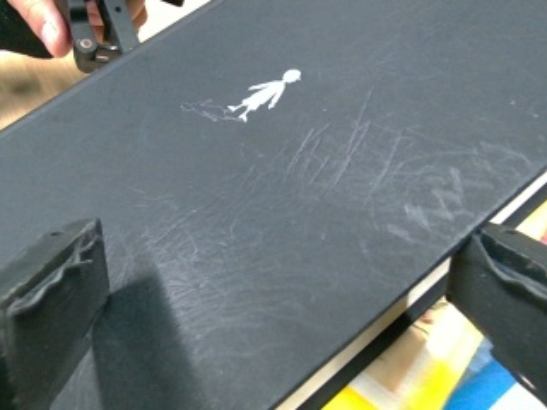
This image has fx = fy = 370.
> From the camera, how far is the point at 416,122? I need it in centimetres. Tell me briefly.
The point at 416,122 appears at a camera distance of 10.2 cm.
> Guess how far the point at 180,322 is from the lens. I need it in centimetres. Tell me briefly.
The range from the camera to the point at 180,322 is 8.3 cm.
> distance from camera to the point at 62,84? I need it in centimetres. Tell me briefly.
The point at 62,84 sits 31.4 cm from the camera.
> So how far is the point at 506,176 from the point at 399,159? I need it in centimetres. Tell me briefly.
The distance from the point at 506,176 to the point at 399,159 is 2.3 cm.
